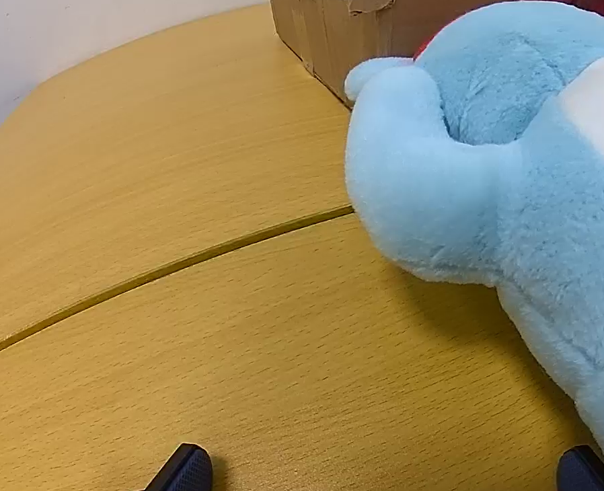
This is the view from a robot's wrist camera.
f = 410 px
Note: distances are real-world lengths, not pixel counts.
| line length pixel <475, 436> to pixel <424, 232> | 6.0 cm. |
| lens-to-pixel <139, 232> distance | 19.1 cm. |
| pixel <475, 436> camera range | 9.5 cm. |
